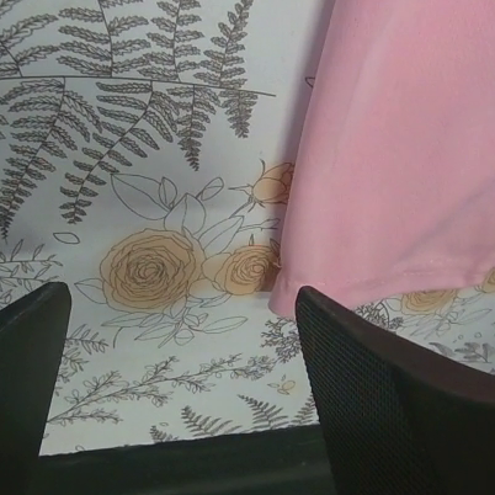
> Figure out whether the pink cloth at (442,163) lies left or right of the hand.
Right, as far as I can tell.
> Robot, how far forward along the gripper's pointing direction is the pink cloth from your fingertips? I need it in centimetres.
About 6.2 centimeters.
